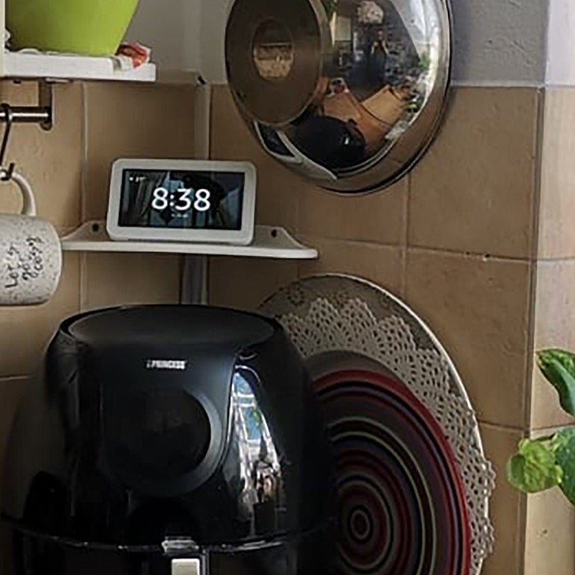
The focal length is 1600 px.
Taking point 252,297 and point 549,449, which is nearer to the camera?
point 549,449

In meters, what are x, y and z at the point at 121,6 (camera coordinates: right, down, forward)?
(-0.16, -0.27, 1.54)

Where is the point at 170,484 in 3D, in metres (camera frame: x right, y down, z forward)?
(-0.10, 0.17, 1.39)

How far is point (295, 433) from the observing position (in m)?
1.46

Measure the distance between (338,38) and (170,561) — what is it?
51 cm

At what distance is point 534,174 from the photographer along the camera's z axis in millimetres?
1438

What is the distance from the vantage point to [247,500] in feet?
4.62

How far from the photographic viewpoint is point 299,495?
146cm

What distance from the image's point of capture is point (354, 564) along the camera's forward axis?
1.61 metres

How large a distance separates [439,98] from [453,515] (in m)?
0.39

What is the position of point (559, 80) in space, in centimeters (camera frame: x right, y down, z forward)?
(24, -18, 144)

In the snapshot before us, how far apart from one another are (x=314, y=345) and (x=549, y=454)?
373 mm

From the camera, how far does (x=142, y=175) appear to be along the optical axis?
168cm

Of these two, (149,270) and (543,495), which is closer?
(543,495)

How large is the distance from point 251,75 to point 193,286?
0.32 m

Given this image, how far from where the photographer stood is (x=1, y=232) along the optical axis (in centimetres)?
153

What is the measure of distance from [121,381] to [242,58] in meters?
0.38

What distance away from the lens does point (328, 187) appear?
163 cm

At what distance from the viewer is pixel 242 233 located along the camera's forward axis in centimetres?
167

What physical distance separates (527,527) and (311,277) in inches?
14.6

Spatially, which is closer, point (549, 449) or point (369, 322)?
point (549, 449)
